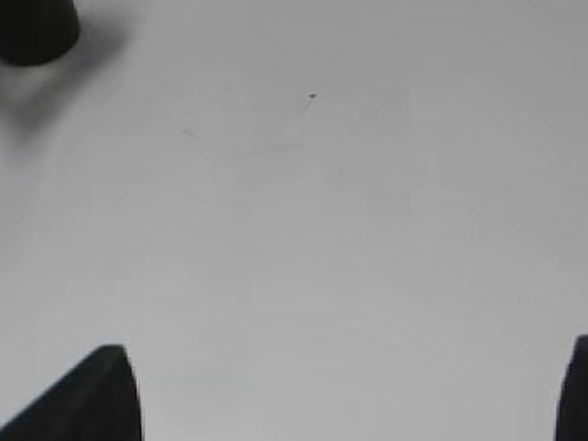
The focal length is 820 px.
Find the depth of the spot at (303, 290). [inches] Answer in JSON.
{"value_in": 15.7}
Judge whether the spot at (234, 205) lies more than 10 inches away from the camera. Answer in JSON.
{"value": true}
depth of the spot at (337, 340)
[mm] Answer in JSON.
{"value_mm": 380}
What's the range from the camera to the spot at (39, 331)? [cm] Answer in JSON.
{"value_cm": 40.0}
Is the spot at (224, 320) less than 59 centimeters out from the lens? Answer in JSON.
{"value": true}
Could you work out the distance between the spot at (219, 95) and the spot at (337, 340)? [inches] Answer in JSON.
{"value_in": 7.3}
